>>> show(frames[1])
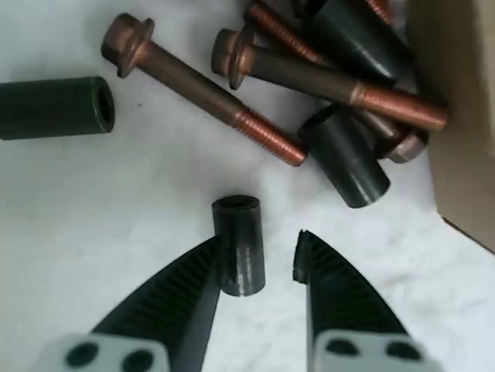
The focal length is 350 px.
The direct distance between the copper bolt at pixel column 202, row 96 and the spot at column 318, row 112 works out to 4.6 cm.
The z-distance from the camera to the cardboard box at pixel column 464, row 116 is 11.7 cm.
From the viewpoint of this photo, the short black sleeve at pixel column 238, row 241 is 13.6 cm away.
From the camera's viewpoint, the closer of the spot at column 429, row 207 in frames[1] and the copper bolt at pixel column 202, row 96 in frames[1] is the copper bolt at pixel column 202, row 96 in frames[1].
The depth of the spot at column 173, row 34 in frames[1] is 12.5 cm.
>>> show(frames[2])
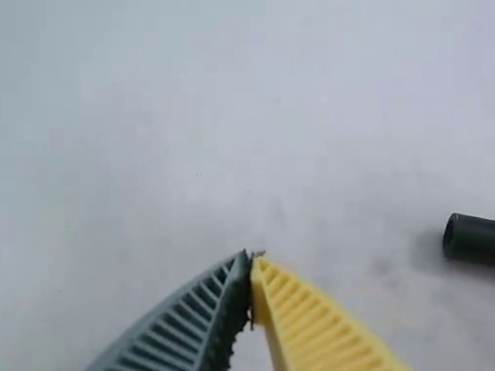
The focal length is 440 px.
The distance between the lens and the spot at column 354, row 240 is 18.0 cm.
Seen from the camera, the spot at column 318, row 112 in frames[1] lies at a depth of 13.6 cm.
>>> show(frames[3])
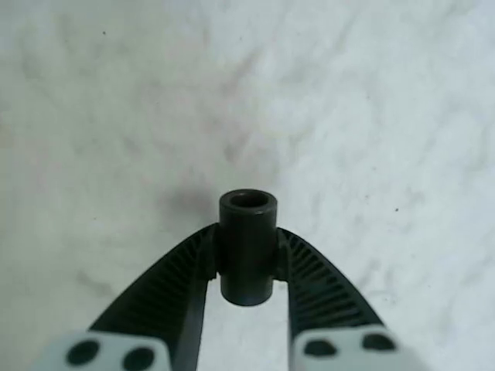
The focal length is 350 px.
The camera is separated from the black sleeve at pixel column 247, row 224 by 11.3 cm.
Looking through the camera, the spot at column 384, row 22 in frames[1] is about 12.0 cm away.
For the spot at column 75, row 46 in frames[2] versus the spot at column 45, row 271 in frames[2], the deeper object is the spot at column 75, row 46 in frames[2].
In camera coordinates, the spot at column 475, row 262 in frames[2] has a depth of 17.1 cm.
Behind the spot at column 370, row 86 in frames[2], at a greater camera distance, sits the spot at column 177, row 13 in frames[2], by 4.0 cm.
